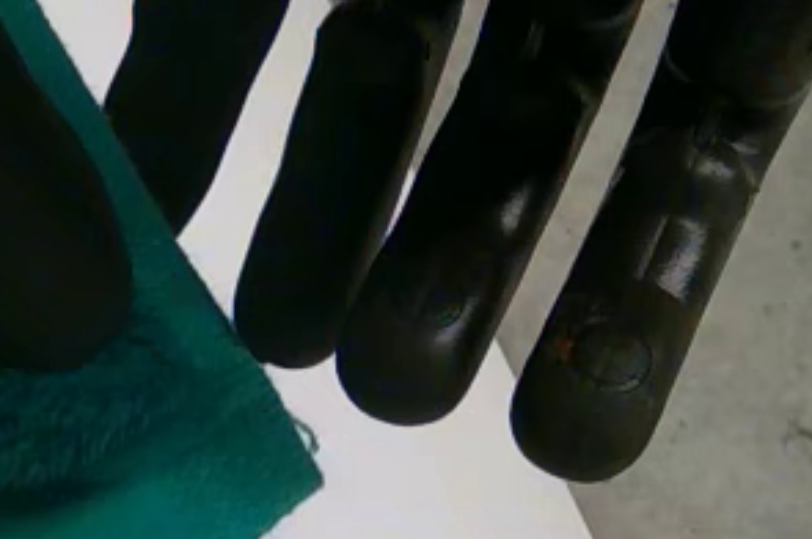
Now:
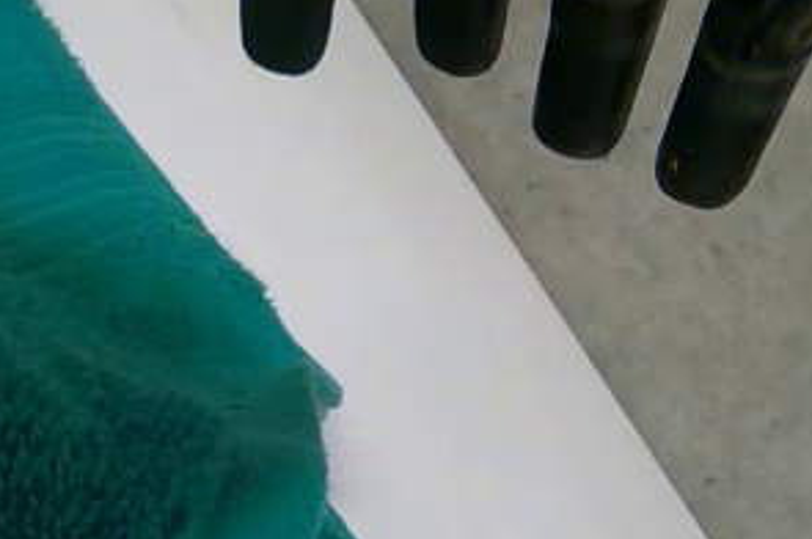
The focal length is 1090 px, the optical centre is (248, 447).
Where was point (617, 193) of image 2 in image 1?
hidden
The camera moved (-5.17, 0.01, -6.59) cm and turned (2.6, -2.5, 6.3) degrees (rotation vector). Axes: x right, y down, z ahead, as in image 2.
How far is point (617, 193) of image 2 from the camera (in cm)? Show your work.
In image 1: hidden, so can't triangulate
Depth ≈ 58.1 cm
